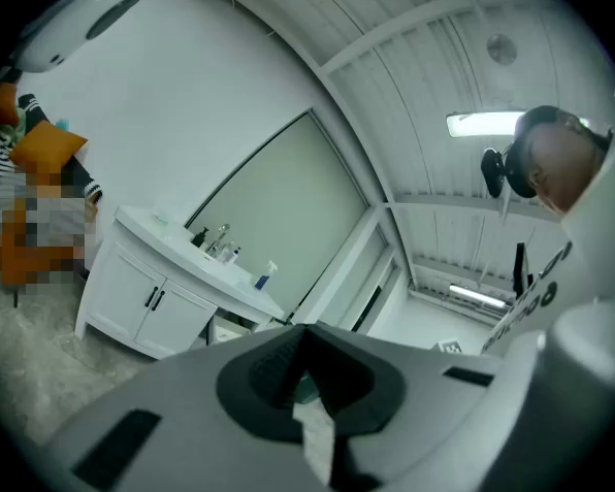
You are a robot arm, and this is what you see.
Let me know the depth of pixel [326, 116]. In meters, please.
Approx. 1.48 m

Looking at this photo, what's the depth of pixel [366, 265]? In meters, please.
Approx. 2.65 m

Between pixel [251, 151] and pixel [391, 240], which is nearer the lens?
Pixel [251, 151]

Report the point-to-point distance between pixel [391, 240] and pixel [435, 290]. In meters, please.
Approx. 2.55 m

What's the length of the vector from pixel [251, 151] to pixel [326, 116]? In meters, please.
Approx. 1.06 m

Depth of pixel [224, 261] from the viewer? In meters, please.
Approx. 1.07 m

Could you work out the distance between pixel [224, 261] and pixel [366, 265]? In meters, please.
Approx. 2.31 m

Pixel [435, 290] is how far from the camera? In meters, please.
Approx. 3.58 m

